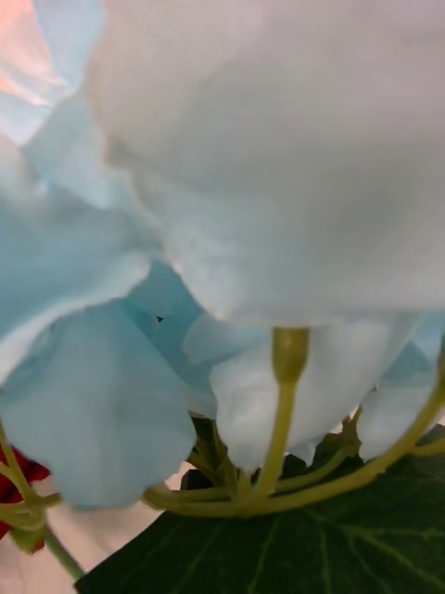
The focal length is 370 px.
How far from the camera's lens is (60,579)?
0.184 meters

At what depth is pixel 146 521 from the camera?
0.158m

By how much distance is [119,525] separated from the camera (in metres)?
0.164
